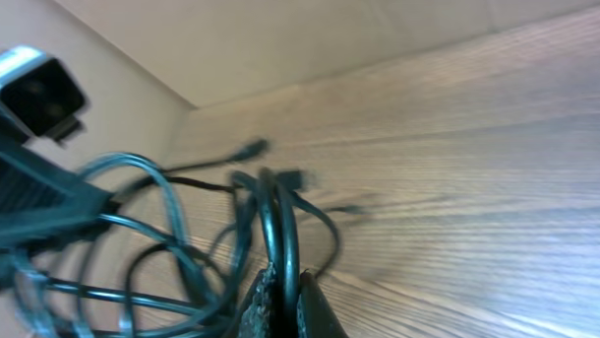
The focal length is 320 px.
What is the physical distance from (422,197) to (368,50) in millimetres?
290

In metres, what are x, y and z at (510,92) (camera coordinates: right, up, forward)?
(0.266, 0.097, 0.406)

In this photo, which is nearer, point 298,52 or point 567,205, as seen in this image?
point 567,205

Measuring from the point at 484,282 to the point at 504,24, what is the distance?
1.152ft

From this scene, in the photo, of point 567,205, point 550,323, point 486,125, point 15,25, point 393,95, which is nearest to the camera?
point 550,323

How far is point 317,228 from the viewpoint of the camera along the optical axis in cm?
49.7

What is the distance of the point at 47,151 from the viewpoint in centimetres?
77.3

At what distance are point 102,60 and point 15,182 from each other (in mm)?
856

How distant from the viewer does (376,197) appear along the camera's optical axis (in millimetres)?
457

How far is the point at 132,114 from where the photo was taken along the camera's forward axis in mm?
916

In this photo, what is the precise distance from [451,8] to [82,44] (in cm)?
86.9

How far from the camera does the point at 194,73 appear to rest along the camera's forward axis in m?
0.813

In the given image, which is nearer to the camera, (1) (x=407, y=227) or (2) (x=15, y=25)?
(1) (x=407, y=227)

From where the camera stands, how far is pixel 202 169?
0.805 meters

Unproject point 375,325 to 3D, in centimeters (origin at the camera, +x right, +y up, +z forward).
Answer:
(8.9, -18.6, 37.9)

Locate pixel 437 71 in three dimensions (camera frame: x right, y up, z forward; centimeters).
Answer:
(21.0, 14.9, 49.1)

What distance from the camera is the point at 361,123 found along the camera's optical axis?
0.539 meters

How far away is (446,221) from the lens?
383mm

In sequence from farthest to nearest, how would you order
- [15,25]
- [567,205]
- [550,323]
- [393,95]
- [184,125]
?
[184,125], [15,25], [393,95], [567,205], [550,323]

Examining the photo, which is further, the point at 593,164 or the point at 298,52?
the point at 298,52

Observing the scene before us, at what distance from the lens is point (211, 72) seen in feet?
2.568

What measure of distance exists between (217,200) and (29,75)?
53.0cm

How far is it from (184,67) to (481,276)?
769 mm
